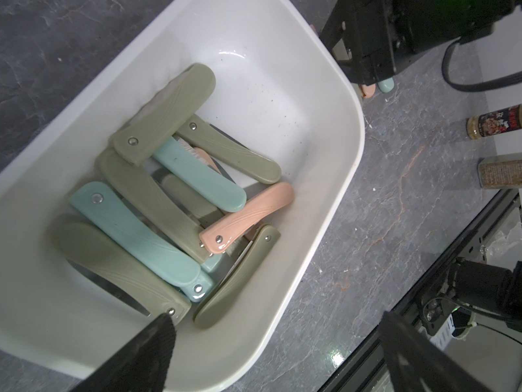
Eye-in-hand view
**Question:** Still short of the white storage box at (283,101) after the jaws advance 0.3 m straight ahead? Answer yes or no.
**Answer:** No.

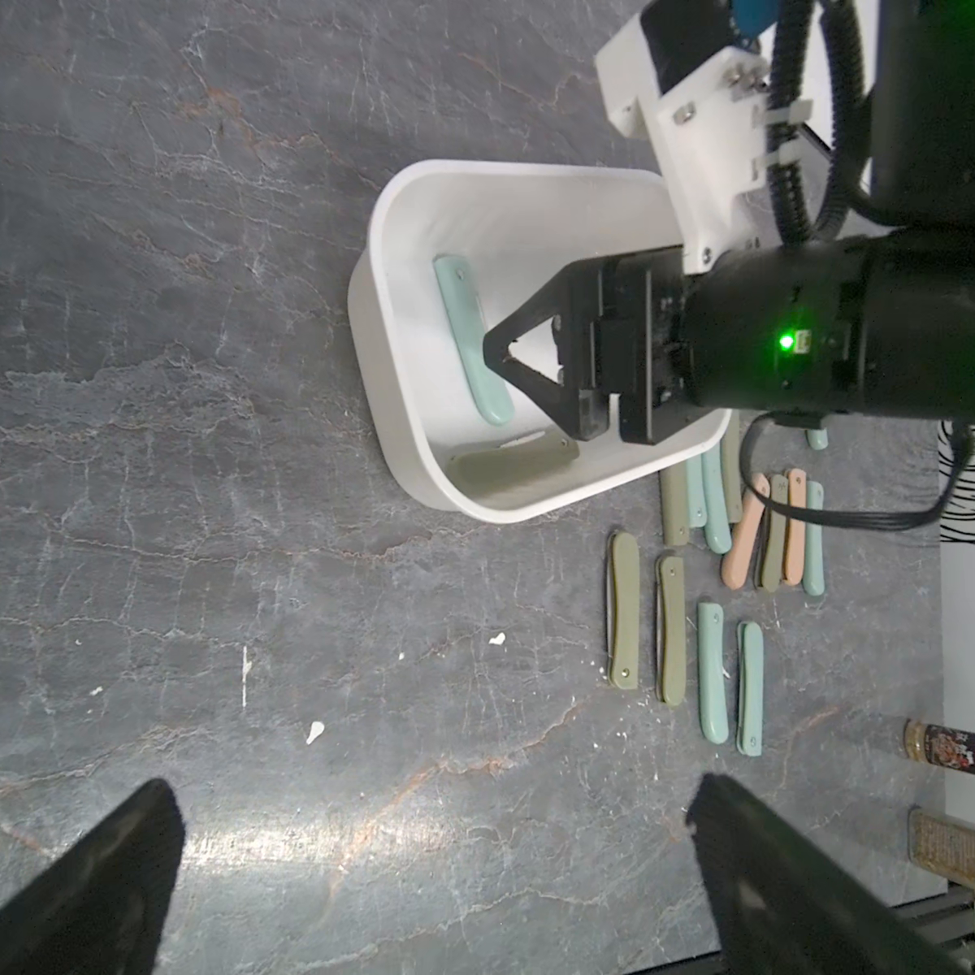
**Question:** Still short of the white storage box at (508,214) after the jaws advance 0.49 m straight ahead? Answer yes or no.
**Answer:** No.

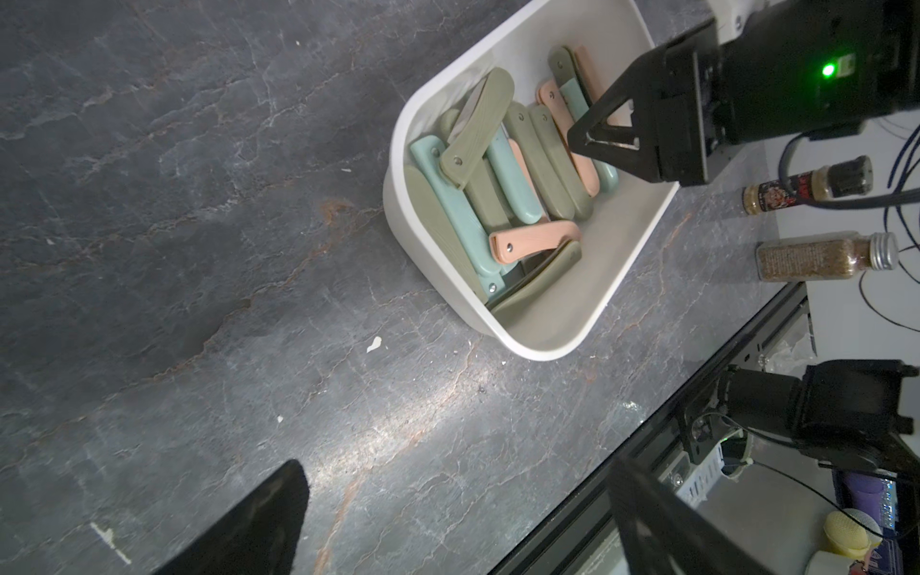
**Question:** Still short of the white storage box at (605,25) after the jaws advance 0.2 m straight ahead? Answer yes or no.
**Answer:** Yes.

